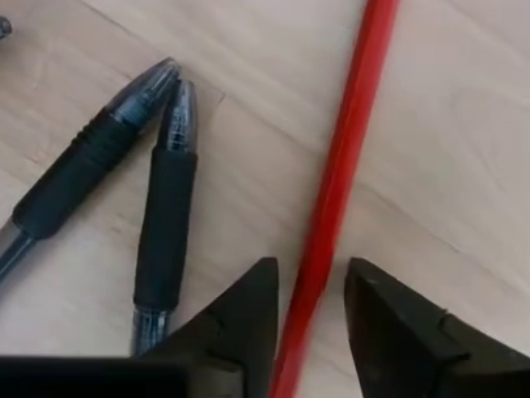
To point the jaws dead-on at the red pencil at (339, 183), how much should they move horizontally and vertically in the end effector's frame?
Shift 3 millimetres to the right and 29 millimetres up.

